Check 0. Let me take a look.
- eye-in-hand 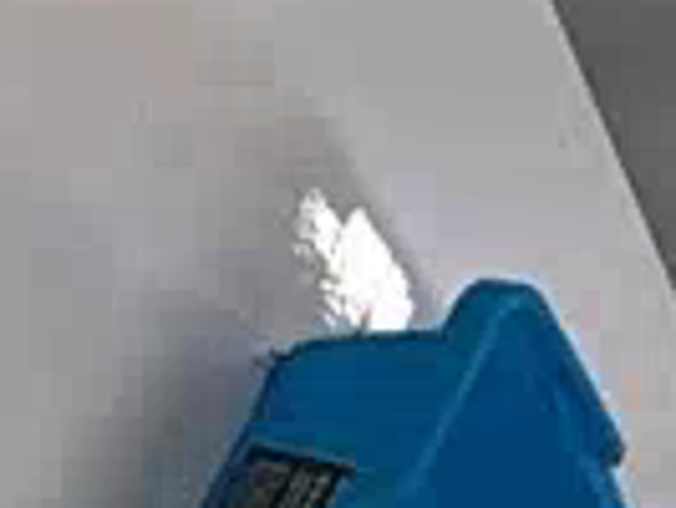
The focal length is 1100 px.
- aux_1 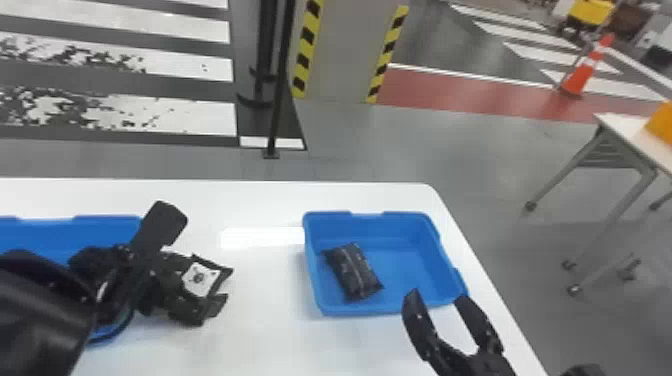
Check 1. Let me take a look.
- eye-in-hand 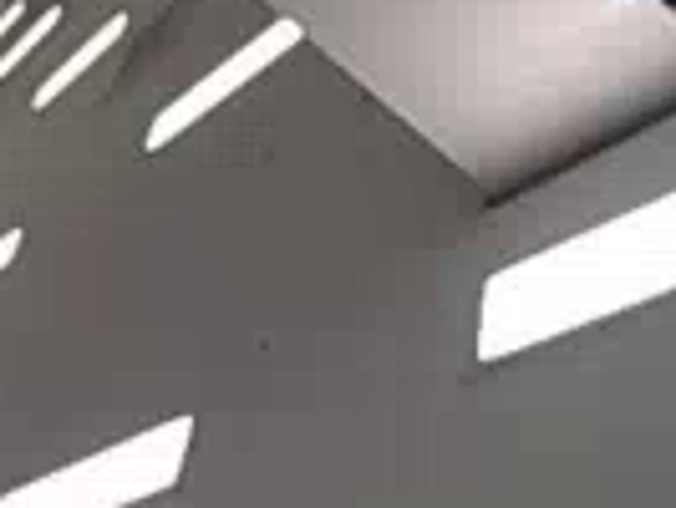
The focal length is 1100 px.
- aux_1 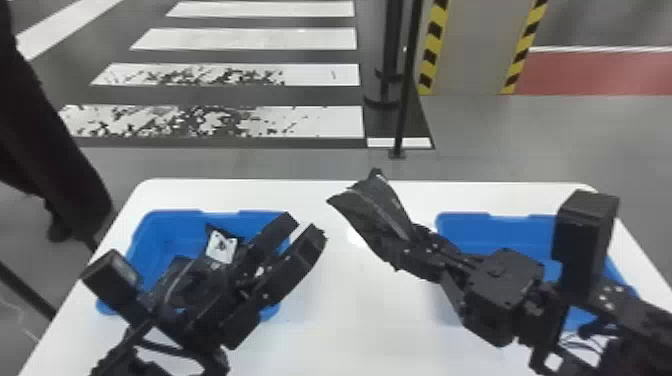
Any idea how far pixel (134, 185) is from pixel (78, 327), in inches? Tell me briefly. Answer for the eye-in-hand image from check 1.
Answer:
roughly 36.6 inches
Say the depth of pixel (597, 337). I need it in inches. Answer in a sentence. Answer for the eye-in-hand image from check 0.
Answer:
The camera is 22.5 inches from pixel (597, 337).
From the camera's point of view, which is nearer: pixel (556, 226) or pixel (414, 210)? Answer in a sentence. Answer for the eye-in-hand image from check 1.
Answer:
That's pixel (556, 226).
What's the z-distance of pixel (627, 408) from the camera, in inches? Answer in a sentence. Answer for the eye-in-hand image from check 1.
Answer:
It's 93.7 inches away.
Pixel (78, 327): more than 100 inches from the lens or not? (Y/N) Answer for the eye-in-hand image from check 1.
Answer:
Y
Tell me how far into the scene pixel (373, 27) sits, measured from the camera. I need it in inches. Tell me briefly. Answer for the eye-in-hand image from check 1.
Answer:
About 111.1 inches.
